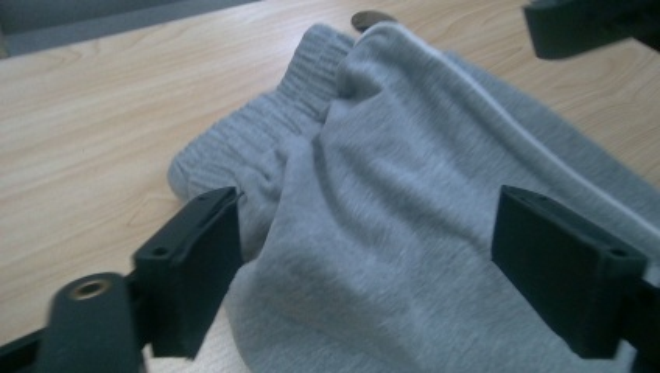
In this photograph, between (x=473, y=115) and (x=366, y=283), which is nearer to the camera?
(x=366, y=283)

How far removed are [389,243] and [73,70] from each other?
0.892ft

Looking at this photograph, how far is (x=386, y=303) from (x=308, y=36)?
0.161 metres

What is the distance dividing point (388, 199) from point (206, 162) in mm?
96

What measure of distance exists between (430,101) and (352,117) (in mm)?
41

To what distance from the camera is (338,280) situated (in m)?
0.138

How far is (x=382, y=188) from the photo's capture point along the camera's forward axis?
6.21 inches

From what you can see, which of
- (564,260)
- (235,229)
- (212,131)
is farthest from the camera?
(212,131)

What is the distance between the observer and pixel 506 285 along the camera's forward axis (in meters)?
0.151

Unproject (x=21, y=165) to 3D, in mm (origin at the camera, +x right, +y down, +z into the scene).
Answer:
(-191, -13, 206)

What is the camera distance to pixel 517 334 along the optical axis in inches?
5.81

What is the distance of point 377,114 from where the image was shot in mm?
165

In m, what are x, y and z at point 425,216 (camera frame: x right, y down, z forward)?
(0.043, 0.014, 0.155)

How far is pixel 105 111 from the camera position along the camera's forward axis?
0.237 meters

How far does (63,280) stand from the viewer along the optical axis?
0.562ft

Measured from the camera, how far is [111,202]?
0.651ft

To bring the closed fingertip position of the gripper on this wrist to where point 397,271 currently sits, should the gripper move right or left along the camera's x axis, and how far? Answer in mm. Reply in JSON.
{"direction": "right", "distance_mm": 20}

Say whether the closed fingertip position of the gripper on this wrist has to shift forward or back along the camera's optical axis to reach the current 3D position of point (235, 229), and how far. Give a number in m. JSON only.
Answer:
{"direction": "back", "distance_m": 0.020}

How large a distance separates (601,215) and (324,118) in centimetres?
15.2

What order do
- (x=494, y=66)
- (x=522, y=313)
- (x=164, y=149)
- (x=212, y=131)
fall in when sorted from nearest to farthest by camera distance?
(x=522, y=313) < (x=212, y=131) < (x=164, y=149) < (x=494, y=66)

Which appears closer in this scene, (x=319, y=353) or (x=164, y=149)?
(x=319, y=353)

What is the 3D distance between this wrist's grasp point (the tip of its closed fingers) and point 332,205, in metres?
0.046

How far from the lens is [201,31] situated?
0.300 m

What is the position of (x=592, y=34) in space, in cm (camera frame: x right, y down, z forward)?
(9.5, -5.5, 12.2)

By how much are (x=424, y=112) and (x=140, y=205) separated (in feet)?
0.557

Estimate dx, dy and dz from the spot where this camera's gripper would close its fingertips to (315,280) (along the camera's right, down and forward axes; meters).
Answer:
(-0.016, 0.031, 0.023)

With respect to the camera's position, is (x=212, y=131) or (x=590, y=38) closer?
(x=590, y=38)
